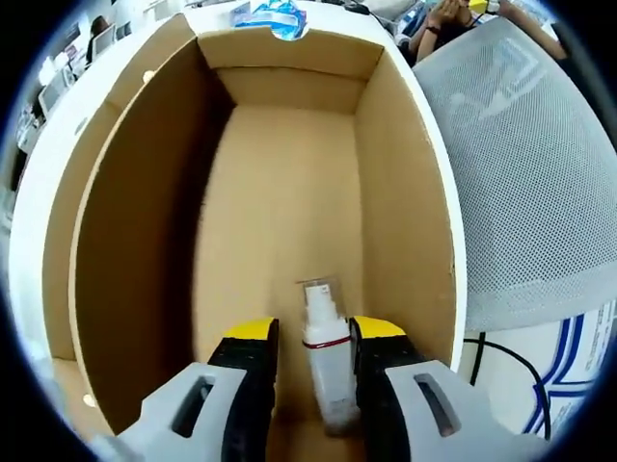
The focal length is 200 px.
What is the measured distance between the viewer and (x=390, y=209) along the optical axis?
0.382 feet

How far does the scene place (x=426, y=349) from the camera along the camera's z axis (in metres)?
0.070

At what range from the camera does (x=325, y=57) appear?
11.7cm

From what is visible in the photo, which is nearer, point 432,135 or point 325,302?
point 432,135

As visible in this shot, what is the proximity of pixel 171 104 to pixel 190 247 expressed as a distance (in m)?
0.106

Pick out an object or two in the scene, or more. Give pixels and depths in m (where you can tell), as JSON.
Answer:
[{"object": "open cardboard shoe box", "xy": [289, 192], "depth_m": 0.156}, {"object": "small clear spray bottle", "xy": [323, 356]}]

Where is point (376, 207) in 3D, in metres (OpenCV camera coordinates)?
(0.042, -0.015, 0.137)

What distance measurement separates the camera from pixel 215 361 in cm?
6.2

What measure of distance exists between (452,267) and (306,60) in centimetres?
17.0

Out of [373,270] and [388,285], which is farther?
[373,270]

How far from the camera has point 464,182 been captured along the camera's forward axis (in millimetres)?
208

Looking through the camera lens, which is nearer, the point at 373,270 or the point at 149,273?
the point at 149,273

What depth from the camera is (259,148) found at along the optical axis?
0.529ft

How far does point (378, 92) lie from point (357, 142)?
59mm

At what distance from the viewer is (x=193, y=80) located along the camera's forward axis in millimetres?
105

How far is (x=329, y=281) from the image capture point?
0.144 metres

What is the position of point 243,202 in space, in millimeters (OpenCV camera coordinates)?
(-55, -20, 147)

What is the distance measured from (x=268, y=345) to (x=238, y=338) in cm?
1.5
